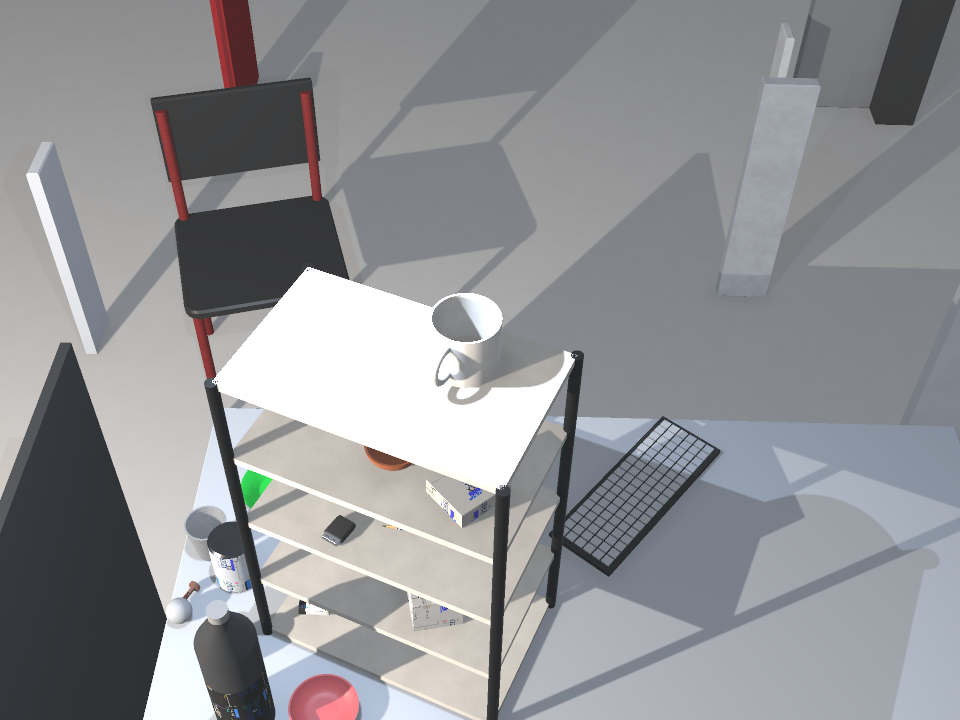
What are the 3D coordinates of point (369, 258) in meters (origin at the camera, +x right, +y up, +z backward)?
(-0.369, 0.339, -3.850)

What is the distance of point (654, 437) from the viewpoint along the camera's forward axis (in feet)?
7.128

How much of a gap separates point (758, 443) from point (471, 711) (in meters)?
0.776

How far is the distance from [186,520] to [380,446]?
0.694 meters

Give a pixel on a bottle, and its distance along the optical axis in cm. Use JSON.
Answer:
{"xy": [233, 665], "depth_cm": 159.9}

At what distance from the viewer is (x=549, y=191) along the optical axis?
4.111 m

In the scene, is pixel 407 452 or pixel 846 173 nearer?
pixel 407 452

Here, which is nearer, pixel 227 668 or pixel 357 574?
pixel 227 668

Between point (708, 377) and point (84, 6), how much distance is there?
3.205m

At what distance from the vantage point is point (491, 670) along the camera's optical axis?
1642mm

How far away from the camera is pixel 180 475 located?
3212 millimetres

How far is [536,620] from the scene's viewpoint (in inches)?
74.98

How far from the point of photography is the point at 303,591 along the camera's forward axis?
1765mm

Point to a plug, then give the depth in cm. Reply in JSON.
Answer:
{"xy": [338, 530], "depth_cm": 165.1}

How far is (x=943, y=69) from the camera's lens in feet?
15.414

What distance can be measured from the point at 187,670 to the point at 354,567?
0.418m

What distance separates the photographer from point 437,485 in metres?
1.504

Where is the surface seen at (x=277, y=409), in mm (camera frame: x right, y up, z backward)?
(-252, -62, -1436)

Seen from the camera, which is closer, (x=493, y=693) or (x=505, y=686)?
(x=493, y=693)
